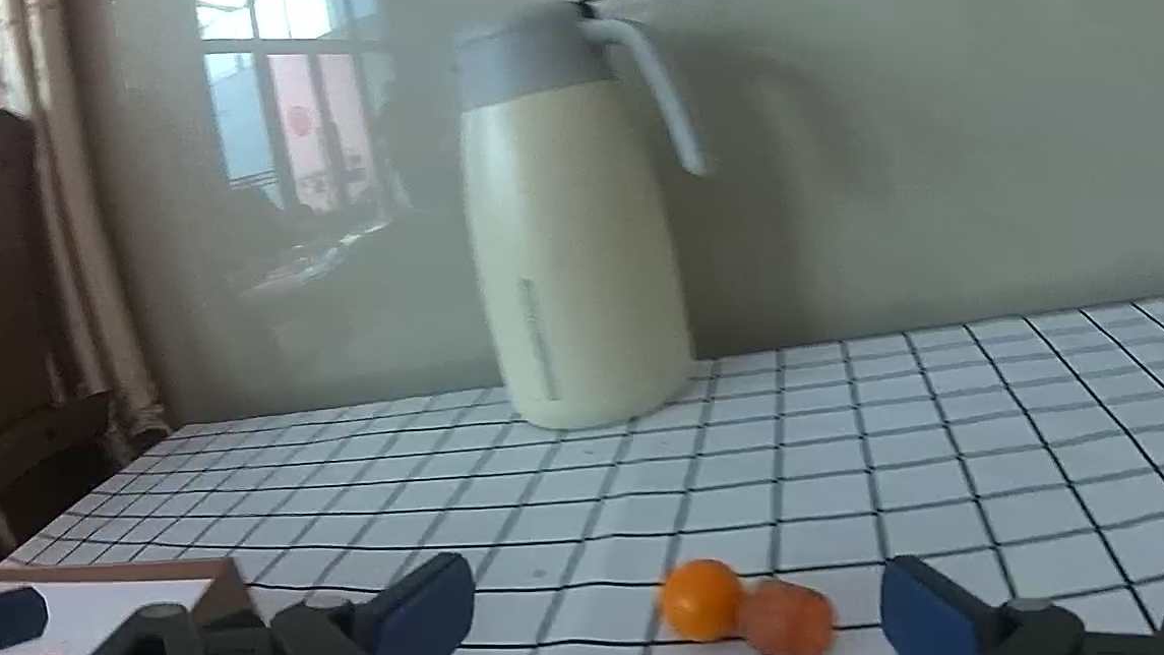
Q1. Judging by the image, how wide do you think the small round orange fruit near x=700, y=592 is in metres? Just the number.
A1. 0.030

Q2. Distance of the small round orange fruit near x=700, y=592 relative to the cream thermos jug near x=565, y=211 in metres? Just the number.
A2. 0.263

